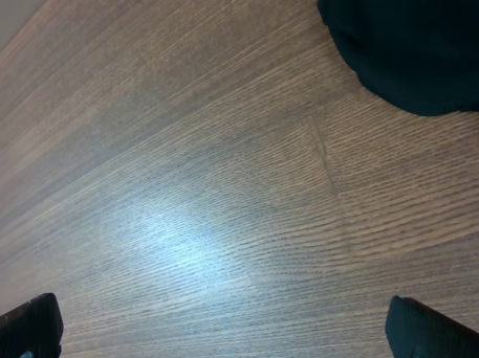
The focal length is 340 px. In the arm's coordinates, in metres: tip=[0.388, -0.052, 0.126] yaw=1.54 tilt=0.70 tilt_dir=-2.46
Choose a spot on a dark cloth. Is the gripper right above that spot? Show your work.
Dark cloth: at (463, 56)
Spot straight below the gripper: (337, 258)
Offset right in the picture ≈ 0.069 m
Offset up in the picture ≈ 0.105 m
Picture right, in the arm's axes = (cos(yaw), sin(yaw)) = (cos(1.54), sin(1.54)) = (0.031, 1.000)
Picture up, in the arm's axes = (-sin(yaw), cos(yaw)) = (-1.000, 0.031)
Move = offset right × picture right + offset up × picture up = 0.069 × (0.031, 1.000) + 0.105 × (-1.000, 0.031) = (-0.103, 0.072) m
New position = tip + move = (0.388, -0.052) + (-0.103, 0.072) = (0.285, 0.020) m
Distance to move = √((-0.103)² + 0.072²) = 0.126 m
Lined up (within 0.02 m)? 0.126 ≥ 0.02, so no
